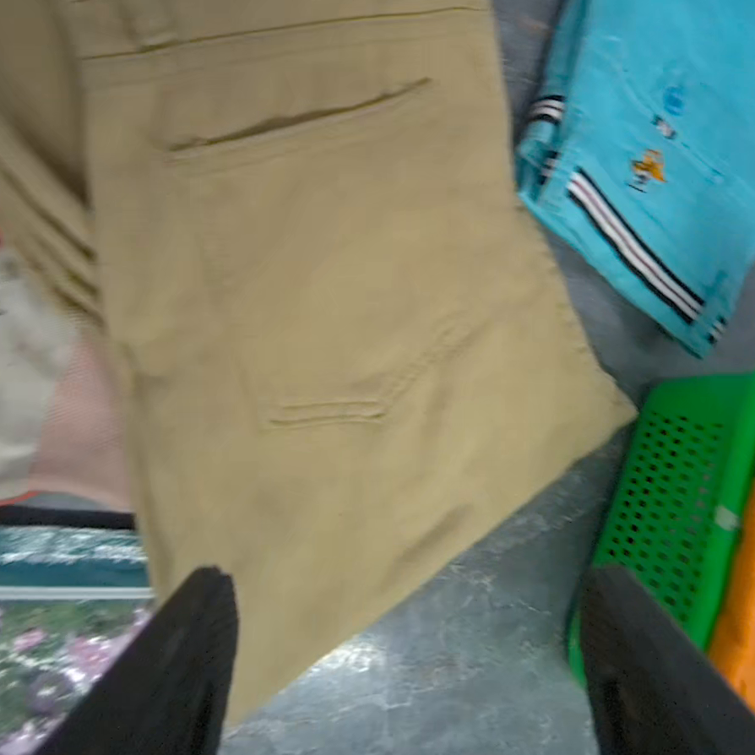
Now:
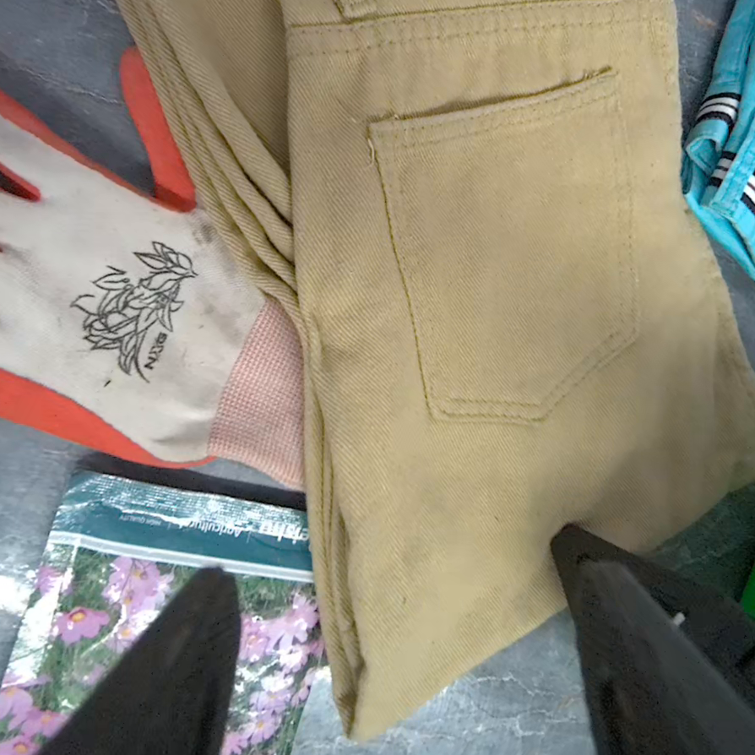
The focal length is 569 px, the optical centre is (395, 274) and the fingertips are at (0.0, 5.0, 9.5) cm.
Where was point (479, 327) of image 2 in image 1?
[308, 336]
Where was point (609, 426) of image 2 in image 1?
[452, 414]
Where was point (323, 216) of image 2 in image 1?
[127, 247]
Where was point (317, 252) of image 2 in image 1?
[123, 283]
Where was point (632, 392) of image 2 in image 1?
[473, 380]
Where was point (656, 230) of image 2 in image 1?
[485, 230]
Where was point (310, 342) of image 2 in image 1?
[121, 372]
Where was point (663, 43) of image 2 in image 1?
[481, 53]
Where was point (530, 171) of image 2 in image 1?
[352, 183]
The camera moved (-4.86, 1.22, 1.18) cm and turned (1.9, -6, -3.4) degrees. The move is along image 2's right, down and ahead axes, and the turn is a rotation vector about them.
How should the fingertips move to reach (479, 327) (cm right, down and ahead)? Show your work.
In image 1: (308, 336)
Lens distortion: small
With the camera's turn undone = (308, 336) rotated by (-1.9, 6, 3.4) degrees = (364, 351)
Shift in x = 364 - 479 = -115 px
Pixels from centre = 364 - 395 = -31 px
Depth = (focal length * move right - pixels from centre * move ahead) / shift = (569 * (-4.86) - (-31) * 1.18) / (-115) = (-2765.34 - (-36.58)) / (-115) = -2728.76 / (-115) = 23.7 cm
Right of the camera = (x - centre x) * depth / focal length = (479 - 395) * 23.7 / 569 = 3.5 cm
Down from the camera = (y - centre y) * depth / focal length = (327 - 274) * 23.7 / 569 = 2.2 cm
Offset = (right, down, depth) - fingertips = (3.5, 2.2, 23.7) - (0.0, 5.0, 9.5) = (3.5, -2.8, 14.2) cm
Would the fingertips close on that exact spot? no
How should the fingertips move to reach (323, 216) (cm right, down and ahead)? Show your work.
In image 1: (127, 247)
Lens distortion: small
With the camera's turn undone = (127, 247) rotated by (-1.9, 6, 3.4) degrees = (198, 253)
Shift in x = 198 - 323 = -125 px
Pixels from centre = 198 - 395 = -197 px
Depth = (focal length * move right - pixels from centre * move ahead) / shift = (569 * (-4.86) - (-197) * 1.18) / (-125) = (-2765.34 - (-232.46)) / (-125) = -2532.88 / (-125) = 20.3 cm
Right of the camera ~ -2.6 cm
Down from the camera ~ -1.9 cm
Offset = (right, down, depth) - fingertips = (-2.6, -1.9, 20.3) - (0.0, 5.0, 9.5) = (-2.6, -6.9, 10.8) cm
Would the fingertips close on that exact spot? no
